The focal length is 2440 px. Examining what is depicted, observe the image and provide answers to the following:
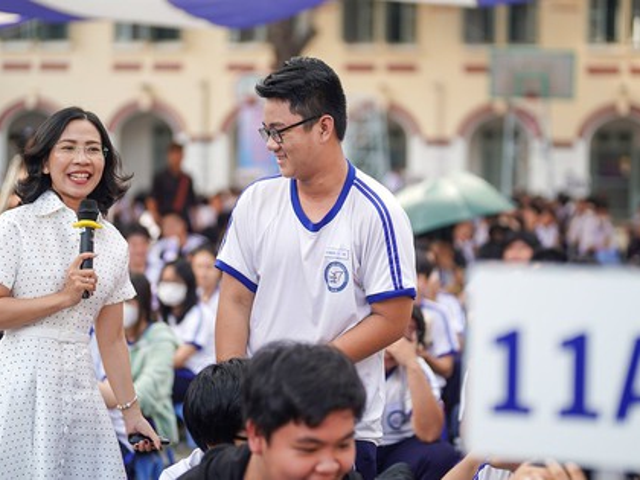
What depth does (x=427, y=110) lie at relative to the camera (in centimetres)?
5670

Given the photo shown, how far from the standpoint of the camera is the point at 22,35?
5866 centimetres

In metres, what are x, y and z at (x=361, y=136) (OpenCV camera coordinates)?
(0.92, -2.28, 53.55)

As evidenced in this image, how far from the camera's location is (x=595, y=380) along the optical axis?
4.61 meters

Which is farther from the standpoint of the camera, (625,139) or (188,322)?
(625,139)

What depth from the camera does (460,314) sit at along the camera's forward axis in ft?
51.8

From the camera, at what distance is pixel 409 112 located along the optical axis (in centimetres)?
5680

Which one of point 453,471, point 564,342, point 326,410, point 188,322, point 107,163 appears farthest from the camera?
point 188,322

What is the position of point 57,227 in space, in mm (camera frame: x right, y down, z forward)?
(-844, -39, 7828)

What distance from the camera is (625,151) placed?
59438 millimetres

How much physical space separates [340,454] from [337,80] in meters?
2.29

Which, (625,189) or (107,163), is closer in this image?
(107,163)

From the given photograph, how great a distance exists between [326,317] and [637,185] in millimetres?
52340

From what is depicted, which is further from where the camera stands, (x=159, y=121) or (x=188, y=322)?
(x=159, y=121)

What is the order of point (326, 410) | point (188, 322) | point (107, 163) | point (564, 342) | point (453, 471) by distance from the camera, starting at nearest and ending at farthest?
point (564, 342) < point (326, 410) < point (453, 471) < point (107, 163) < point (188, 322)

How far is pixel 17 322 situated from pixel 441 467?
3893 mm

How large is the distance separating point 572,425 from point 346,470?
1097 millimetres

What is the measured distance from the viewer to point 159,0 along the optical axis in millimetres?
13556

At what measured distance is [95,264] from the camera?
7.92 meters

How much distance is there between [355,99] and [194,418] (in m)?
48.3

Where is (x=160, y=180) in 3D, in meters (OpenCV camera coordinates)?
(-1.60, -0.60, 24.53)

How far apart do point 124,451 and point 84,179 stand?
351 centimetres

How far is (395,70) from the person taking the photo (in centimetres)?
5716
